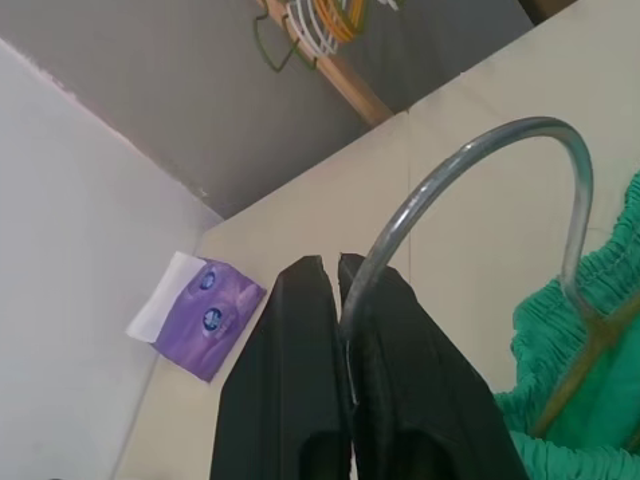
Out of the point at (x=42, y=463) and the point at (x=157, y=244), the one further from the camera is the point at (x=157, y=244).
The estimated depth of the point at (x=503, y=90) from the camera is 52.7 centimetres.
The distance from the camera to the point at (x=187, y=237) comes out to 82.7 centimetres.
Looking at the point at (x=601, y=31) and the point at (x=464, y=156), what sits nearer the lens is the point at (x=464, y=156).
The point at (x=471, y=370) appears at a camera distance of 6.8 centimetres.
